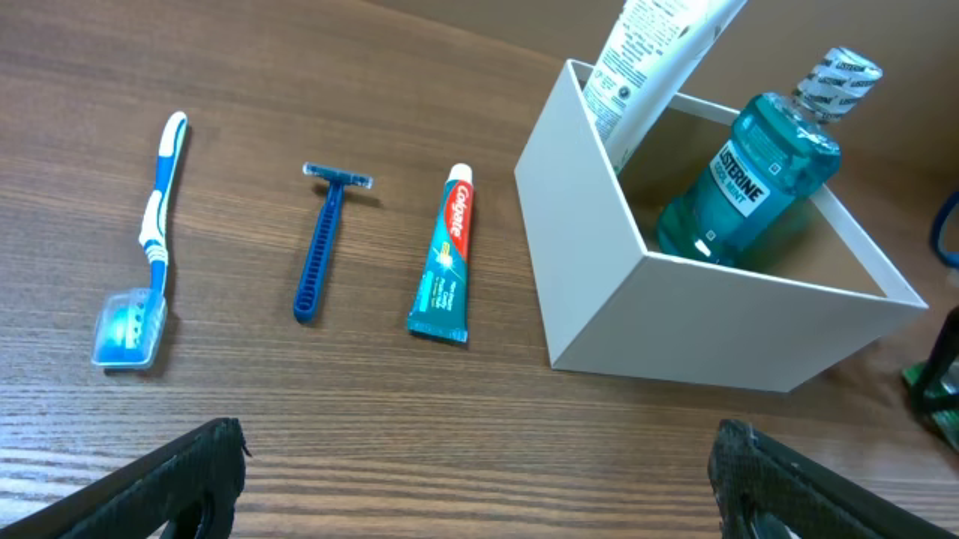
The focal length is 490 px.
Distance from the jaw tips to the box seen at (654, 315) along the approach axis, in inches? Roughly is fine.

6 in

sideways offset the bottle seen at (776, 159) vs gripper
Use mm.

Right by 188 mm

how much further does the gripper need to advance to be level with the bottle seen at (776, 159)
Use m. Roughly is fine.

0.24 m

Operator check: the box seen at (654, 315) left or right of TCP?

Right

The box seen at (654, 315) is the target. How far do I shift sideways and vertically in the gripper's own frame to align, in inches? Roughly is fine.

Right by 4 in; down by 2 in

